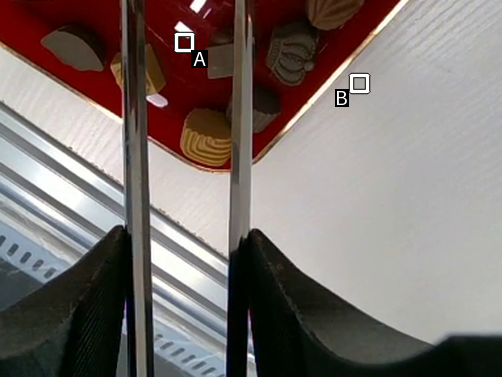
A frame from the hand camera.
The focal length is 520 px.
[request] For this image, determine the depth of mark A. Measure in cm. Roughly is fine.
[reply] 25 cm
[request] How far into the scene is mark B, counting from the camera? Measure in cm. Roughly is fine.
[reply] 25 cm
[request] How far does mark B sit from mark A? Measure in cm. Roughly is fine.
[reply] 9 cm
